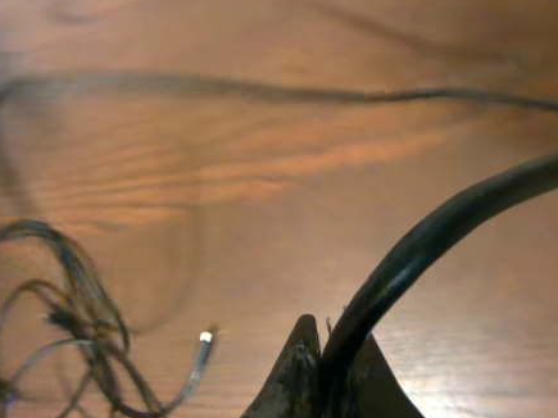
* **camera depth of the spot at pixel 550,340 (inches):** 9.2
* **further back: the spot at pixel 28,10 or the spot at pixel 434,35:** spot at pixel 28,10
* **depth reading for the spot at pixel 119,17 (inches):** 16.5
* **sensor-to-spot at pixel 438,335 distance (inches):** 10.4
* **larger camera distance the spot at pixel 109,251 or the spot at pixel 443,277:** spot at pixel 109,251
